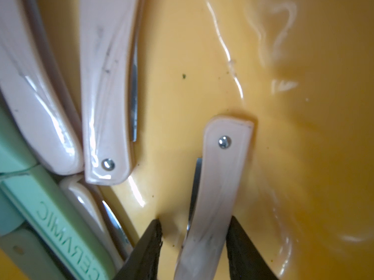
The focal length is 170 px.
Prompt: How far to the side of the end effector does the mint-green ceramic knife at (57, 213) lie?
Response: The lateral move that lines the hand up with the mint-green ceramic knife at (57, 213) is 6.2 centimeters left.

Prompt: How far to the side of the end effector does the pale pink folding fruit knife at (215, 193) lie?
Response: Compared with the fingertips, the pale pink folding fruit knife at (215, 193) sits off to the side by 1.1 centimeters right.

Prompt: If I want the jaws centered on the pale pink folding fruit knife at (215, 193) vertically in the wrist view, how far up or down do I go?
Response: In the gripper frame, the vertical correction needed to align with the pale pink folding fruit knife at (215, 193) is 2.8 centimeters up.

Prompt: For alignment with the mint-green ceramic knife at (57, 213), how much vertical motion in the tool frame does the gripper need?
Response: For the arm to point straight at the mint-green ceramic knife at (57, 213), its up/down shift in the gripper's own frame is 2.3 centimeters up.

